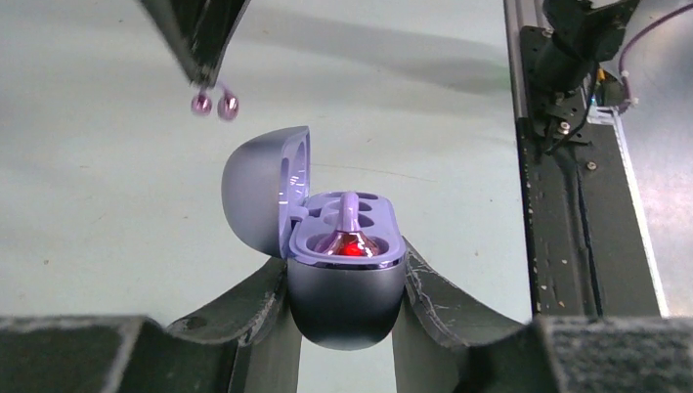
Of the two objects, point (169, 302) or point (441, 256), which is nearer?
point (169, 302)

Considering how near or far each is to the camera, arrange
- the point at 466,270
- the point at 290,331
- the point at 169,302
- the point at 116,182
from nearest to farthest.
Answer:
the point at 290,331 < the point at 169,302 < the point at 466,270 < the point at 116,182

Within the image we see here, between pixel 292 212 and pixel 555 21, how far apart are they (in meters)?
0.471

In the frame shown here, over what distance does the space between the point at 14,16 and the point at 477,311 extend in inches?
27.79

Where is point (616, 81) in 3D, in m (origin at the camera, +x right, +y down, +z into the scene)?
(0.355, -0.151, 0.540)

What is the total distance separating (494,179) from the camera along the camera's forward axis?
46.3 cm

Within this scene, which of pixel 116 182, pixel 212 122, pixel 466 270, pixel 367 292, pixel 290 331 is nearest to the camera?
pixel 290 331

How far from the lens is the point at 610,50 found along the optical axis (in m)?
0.436

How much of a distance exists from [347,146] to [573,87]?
0.939 feet

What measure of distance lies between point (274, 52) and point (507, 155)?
0.317 meters

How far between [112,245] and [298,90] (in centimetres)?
26.4

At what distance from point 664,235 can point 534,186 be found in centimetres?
14.2

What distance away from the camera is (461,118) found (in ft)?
1.652

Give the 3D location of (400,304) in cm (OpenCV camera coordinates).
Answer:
(1.1, 2.2, 8.6)

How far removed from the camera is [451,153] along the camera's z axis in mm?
476

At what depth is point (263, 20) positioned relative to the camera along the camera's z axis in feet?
1.870

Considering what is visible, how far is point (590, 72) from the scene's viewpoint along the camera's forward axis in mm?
488

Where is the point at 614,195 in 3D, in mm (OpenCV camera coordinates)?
(296, -2, 455)

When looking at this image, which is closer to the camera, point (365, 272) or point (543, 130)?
point (365, 272)

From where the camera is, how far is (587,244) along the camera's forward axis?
424 mm

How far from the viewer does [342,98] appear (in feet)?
1.667

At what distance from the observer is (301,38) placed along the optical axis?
0.556 meters

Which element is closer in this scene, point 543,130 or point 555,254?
point 555,254
